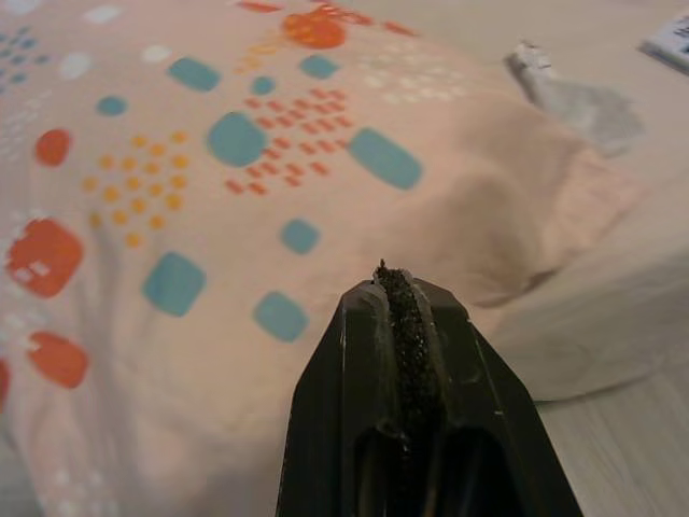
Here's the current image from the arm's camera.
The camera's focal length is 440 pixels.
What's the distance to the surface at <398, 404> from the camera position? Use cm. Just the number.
6.5
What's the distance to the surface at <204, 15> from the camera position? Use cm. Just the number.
24.0
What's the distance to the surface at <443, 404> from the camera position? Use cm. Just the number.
6.3
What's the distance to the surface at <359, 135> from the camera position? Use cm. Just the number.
20.8
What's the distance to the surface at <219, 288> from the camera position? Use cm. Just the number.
18.1
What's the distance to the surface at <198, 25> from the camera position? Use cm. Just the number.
23.5
